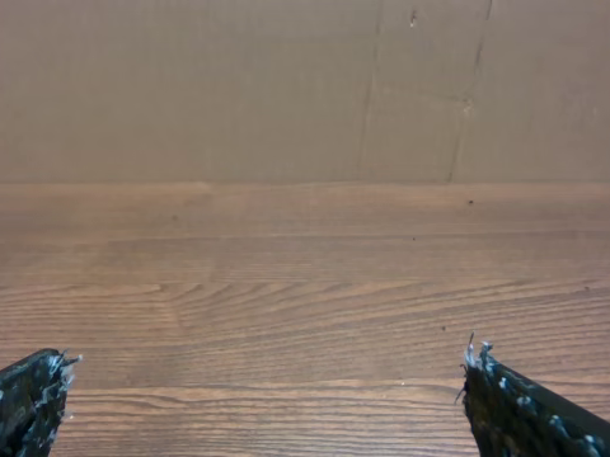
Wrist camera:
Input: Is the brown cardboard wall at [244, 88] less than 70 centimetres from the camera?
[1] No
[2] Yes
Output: [2] Yes
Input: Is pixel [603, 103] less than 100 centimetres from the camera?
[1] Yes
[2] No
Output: [1] Yes
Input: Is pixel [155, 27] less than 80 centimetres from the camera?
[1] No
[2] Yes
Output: [2] Yes
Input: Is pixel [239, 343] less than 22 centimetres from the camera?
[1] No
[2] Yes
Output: [1] No
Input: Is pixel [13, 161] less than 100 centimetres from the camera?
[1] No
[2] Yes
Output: [2] Yes
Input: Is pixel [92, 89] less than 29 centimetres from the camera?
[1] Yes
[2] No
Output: [2] No
